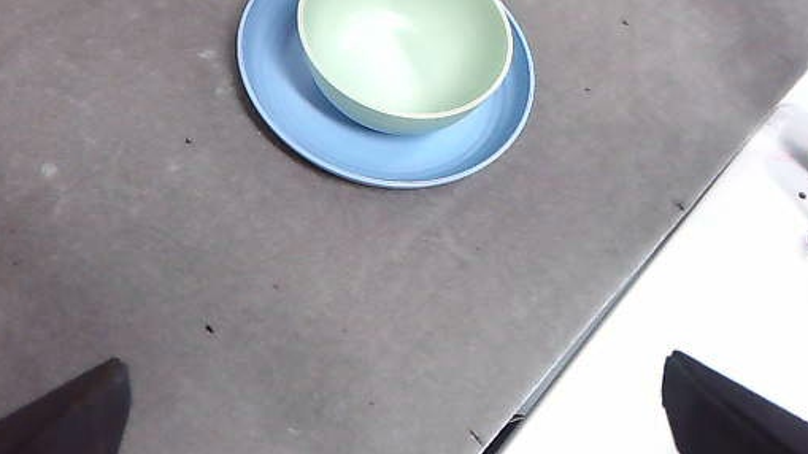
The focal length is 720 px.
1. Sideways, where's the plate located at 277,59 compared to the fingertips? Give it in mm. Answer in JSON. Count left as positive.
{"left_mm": 81}
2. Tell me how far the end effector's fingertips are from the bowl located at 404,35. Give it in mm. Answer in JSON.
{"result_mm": 403}
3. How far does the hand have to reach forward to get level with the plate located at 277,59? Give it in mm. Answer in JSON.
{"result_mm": 372}
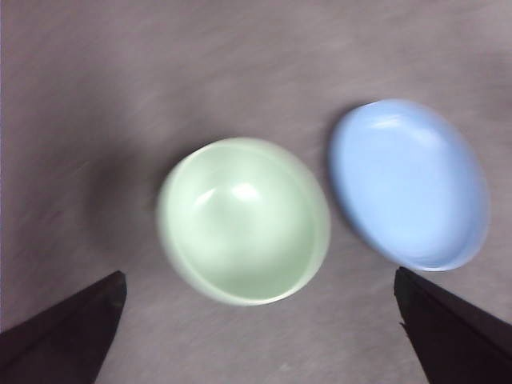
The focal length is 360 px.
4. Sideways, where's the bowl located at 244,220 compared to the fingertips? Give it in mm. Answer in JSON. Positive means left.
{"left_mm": 18}
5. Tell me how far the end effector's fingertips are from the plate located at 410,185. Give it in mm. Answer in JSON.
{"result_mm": 343}
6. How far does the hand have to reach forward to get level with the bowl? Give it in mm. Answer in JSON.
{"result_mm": 210}
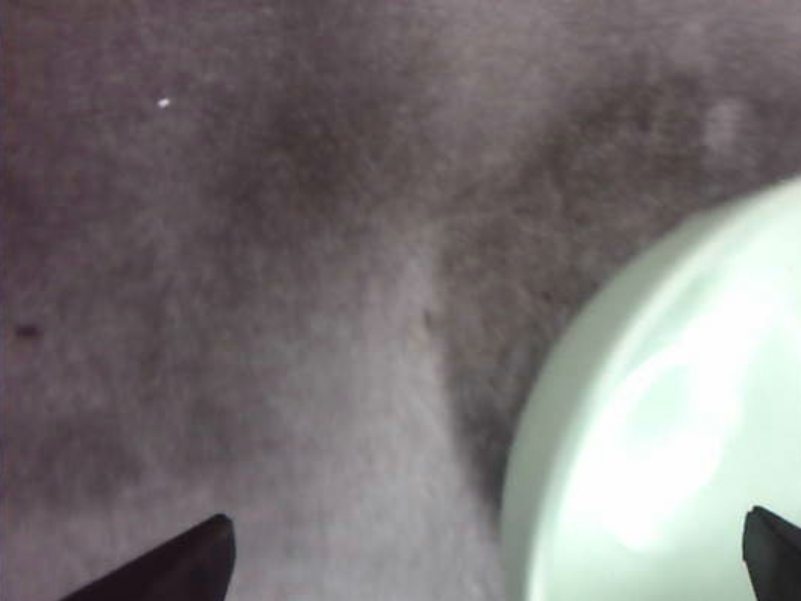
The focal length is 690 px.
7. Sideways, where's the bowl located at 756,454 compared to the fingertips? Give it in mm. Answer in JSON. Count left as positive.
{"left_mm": -67}
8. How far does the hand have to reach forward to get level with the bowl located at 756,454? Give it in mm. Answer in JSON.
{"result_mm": 55}
